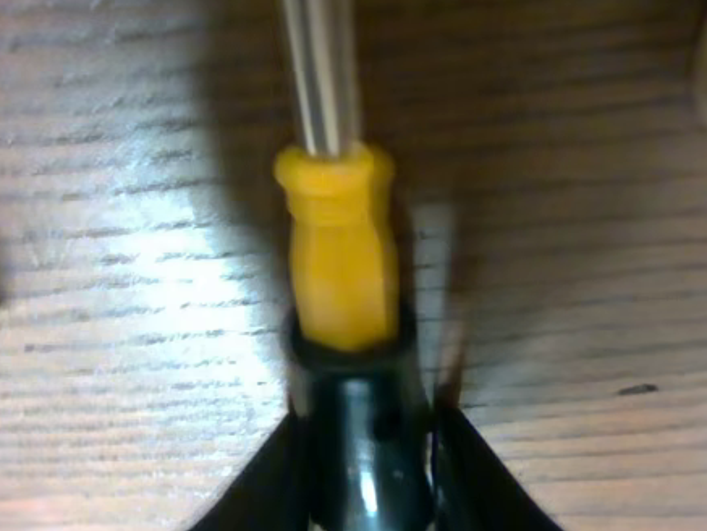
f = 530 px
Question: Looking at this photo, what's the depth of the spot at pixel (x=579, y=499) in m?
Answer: about 0.111 meters

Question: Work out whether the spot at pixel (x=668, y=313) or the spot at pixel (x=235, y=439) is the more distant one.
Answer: the spot at pixel (x=235, y=439)

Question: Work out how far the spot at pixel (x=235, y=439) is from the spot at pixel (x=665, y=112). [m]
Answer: about 0.088 meters

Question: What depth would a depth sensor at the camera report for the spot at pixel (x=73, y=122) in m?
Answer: about 0.064 meters

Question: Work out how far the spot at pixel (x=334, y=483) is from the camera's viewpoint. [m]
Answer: about 0.078 meters

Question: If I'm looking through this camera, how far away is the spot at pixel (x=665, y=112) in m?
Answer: about 0.061 meters

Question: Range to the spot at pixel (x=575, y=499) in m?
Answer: about 0.111 meters

